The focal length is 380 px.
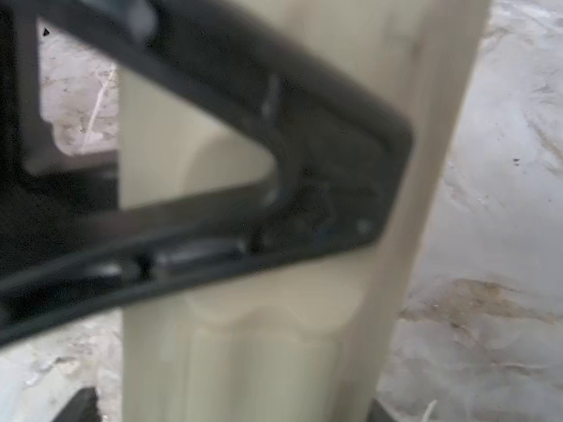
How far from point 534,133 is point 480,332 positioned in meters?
0.158

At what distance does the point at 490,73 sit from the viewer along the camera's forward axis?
35.5 centimetres

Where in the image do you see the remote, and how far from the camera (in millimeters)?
(310, 1), 42 millimeters

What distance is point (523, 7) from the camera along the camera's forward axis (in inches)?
15.73

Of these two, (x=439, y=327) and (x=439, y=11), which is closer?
(x=439, y=11)

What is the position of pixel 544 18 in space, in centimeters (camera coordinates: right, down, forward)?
(23.6, -16.7, 38.5)

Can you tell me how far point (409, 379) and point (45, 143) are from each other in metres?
0.222

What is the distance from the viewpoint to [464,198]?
0.953 ft

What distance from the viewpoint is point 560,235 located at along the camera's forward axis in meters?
0.270

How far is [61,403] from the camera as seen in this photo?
9.40 inches

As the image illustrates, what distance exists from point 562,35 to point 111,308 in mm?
445

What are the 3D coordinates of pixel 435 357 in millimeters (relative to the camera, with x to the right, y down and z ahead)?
(84, 76, 237)

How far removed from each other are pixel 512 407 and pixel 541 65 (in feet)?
0.870

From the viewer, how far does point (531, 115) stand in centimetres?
32.5

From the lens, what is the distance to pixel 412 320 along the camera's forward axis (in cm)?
24.9

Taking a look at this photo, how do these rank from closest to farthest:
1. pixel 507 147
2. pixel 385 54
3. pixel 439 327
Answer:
pixel 385 54
pixel 439 327
pixel 507 147

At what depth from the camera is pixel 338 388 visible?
0.207 feet
